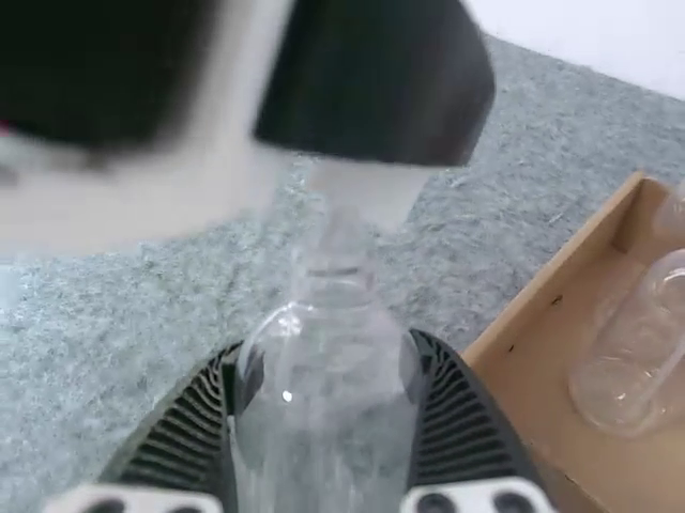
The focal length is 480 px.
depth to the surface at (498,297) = 0.332 m
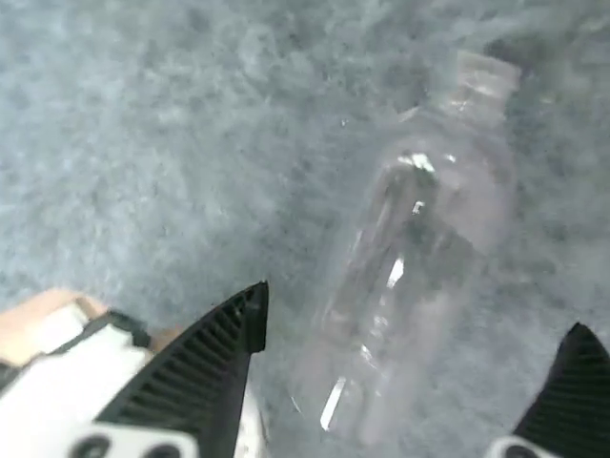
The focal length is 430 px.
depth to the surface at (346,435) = 0.190 m
